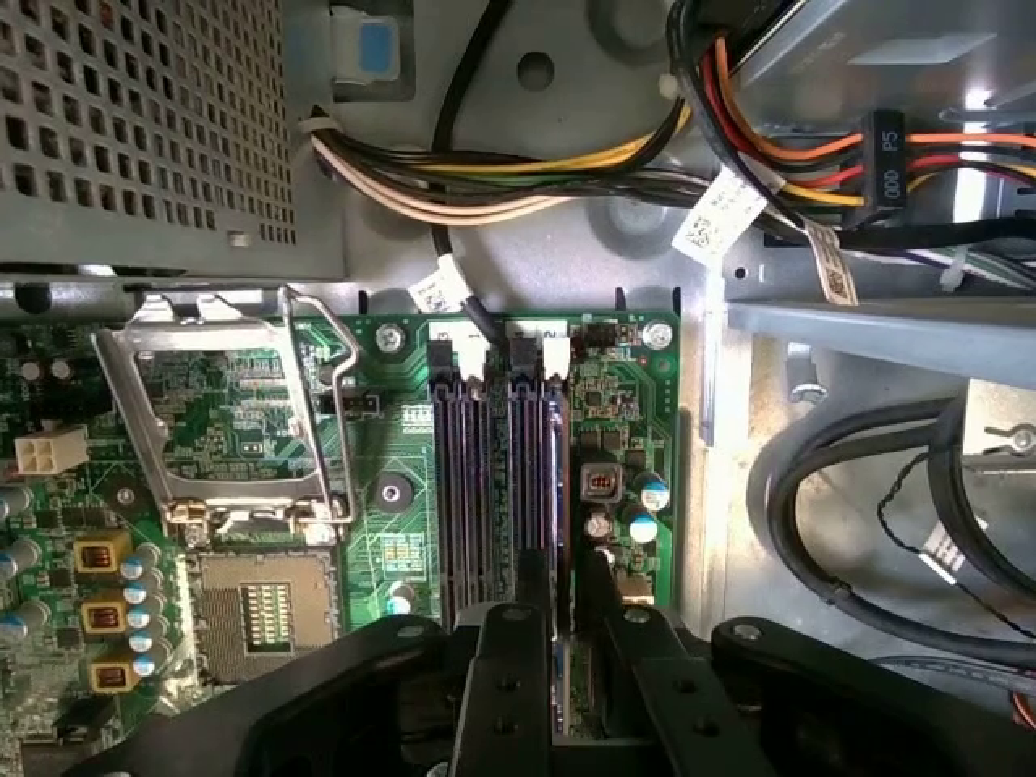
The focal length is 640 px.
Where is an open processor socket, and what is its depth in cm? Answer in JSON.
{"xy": [251, 607], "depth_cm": 18.5}
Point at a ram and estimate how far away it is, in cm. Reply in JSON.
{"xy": [562, 536], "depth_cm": 16.4}
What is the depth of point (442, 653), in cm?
10.8
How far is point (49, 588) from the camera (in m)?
0.18
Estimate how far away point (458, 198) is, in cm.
16.4
